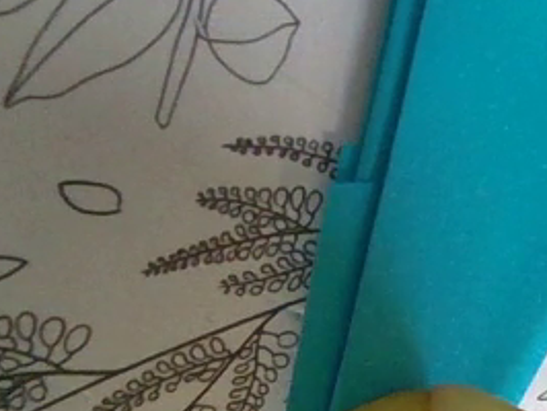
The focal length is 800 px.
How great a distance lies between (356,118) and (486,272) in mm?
25

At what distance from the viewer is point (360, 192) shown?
0.084m

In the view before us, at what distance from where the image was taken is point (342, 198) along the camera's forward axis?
0.083 m

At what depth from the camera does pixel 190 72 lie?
0.245 feet

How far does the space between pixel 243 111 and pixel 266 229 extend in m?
0.012

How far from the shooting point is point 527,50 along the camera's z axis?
86mm

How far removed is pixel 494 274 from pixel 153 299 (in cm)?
3.9

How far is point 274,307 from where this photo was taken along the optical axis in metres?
0.084

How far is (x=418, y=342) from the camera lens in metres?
0.091

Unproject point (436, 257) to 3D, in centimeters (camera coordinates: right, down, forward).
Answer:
(1.8, 0.6, 8.9)

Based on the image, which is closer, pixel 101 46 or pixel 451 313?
pixel 101 46

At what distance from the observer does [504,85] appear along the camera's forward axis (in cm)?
8.6

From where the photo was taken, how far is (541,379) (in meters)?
0.102

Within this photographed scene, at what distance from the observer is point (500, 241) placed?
3.61 inches

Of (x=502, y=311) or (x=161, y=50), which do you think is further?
(x=502, y=311)

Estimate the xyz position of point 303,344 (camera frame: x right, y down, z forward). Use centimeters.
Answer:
(0.3, 1.5, 8.7)

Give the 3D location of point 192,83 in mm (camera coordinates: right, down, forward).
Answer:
(-7, -11, 75)

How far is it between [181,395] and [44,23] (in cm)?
3.8

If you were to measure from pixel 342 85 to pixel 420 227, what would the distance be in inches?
0.72

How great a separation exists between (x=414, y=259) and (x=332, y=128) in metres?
0.018
